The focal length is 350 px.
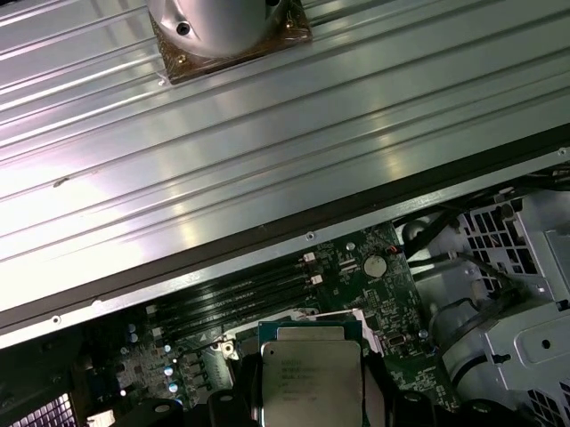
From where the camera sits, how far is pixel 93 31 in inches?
15.21

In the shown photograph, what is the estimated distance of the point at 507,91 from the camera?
0.360m

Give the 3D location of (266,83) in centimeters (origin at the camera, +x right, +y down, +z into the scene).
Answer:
(-1.8, -14.3, 37.0)

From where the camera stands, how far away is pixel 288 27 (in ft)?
1.201

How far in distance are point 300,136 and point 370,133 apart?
0.071 m

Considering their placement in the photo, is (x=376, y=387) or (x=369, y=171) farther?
(x=369, y=171)

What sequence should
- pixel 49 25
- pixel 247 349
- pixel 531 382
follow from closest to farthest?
pixel 531 382
pixel 247 349
pixel 49 25

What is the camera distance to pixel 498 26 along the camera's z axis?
36.4 centimetres

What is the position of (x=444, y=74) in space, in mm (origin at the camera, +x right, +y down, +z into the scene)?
(167, -150, 363)

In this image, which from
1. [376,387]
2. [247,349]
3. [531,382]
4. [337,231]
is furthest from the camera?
[247,349]

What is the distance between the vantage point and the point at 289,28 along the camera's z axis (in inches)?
14.41

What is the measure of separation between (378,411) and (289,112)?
305mm

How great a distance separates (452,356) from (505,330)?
0.102 metres

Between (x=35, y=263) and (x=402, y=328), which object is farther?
(x=35, y=263)

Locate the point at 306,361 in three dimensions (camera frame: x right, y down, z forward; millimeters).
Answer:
(10, 61, 151)

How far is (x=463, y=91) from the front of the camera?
0.361 metres

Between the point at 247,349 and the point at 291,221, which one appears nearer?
the point at 291,221

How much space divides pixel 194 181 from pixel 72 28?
0.226 m

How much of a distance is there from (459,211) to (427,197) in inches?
6.60

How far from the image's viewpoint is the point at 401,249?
0.320 metres

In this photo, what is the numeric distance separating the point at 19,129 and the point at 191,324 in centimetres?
28.7

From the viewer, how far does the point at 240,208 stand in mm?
361

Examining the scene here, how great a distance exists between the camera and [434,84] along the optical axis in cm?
36.2
